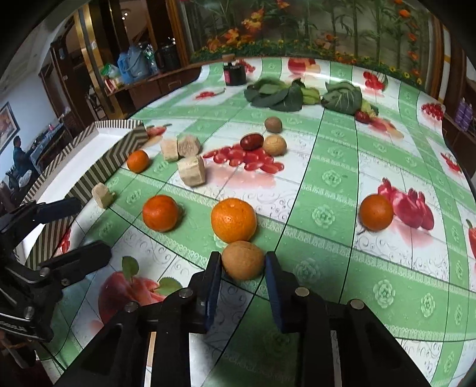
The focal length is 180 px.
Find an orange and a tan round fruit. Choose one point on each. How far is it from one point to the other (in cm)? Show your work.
Orange: at (233, 218), depth: about 11.9 cm
Tan round fruit: at (242, 260), depth: about 10.5 cm
Difference across the image: about 2.4 cm
Depth difference = 11.9 - 10.5 = 1.4 cm
Distance = sqrt(difference across the image^2 + depth difference^2) = sqrt(2.4^2 + 1.4^2) = 2.8 cm
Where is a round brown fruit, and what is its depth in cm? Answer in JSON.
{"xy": [273, 124], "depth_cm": 21.0}
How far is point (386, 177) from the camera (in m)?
0.160
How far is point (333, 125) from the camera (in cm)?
22.9
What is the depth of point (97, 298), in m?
0.115
